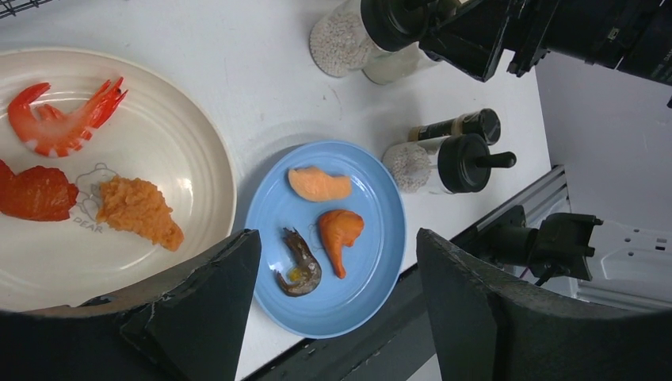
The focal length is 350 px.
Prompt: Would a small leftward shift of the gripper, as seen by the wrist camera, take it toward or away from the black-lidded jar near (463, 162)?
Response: Away from

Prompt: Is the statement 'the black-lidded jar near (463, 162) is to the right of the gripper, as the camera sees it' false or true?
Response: True

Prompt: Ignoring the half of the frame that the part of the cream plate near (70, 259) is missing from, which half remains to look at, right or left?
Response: Left

